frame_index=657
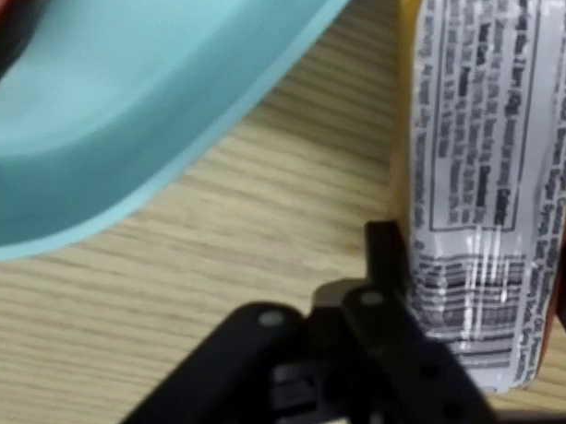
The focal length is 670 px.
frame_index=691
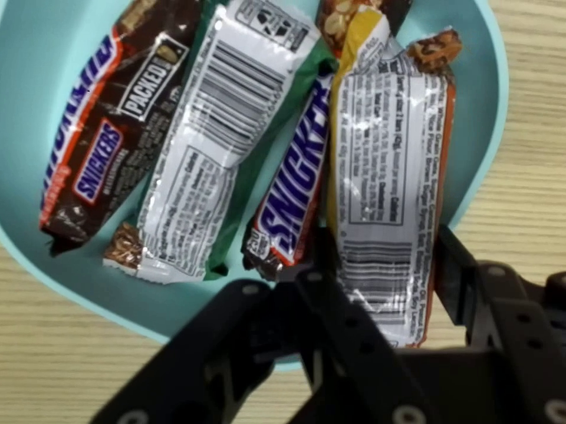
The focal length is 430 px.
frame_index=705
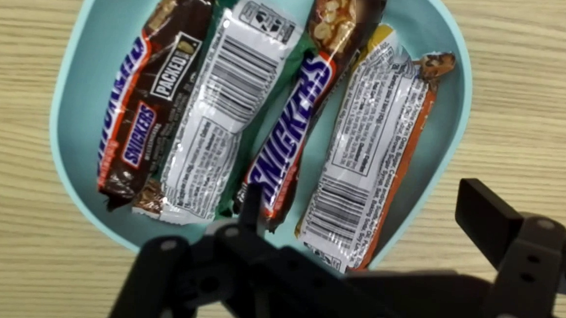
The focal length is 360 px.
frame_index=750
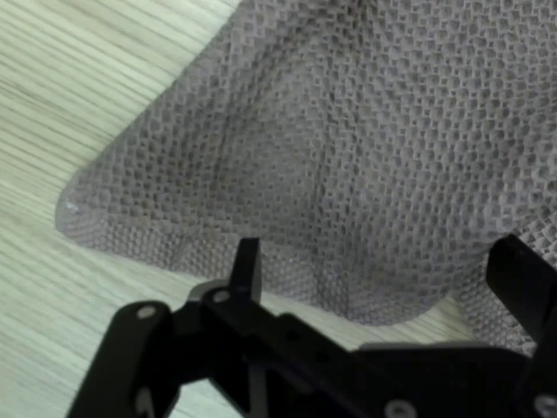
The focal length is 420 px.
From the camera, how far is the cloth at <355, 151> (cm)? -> It's about 17.4 cm away.
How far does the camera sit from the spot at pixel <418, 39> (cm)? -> It's about 16.2 cm away.
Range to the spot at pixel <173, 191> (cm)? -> The depth is 17.8 cm.
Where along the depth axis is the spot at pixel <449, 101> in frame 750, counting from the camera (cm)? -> 16.1 cm from the camera.
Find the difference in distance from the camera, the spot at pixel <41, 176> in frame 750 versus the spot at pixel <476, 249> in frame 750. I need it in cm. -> That's about 4.2 cm.
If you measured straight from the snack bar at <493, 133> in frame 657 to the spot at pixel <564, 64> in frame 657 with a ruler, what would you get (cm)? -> Just about 1.8 cm.
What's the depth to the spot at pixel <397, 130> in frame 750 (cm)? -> 16.8 cm from the camera.
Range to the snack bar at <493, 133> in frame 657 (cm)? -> The snack bar at <493, 133> in frame 657 sits about 12.7 cm away.
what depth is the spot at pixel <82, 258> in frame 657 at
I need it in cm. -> About 20.1 cm from the camera.
